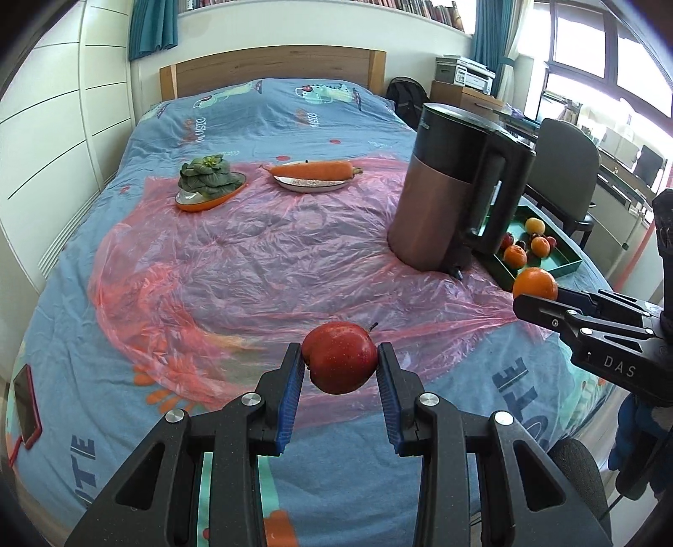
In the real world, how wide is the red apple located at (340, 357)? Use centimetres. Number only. 3.1
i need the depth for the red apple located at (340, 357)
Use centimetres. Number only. 10.2
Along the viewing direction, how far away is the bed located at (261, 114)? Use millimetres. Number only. 944
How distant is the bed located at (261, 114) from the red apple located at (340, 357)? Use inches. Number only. 47.6
